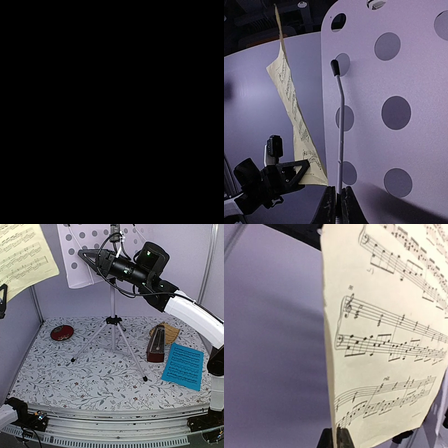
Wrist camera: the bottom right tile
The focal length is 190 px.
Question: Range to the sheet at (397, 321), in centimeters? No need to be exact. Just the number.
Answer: 11

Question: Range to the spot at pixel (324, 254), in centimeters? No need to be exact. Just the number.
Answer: 7

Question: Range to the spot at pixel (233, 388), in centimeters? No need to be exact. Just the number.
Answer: 57

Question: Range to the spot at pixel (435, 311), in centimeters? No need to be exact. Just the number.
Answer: 14

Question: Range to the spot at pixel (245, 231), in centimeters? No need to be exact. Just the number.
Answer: 57

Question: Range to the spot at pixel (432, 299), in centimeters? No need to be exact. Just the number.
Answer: 13

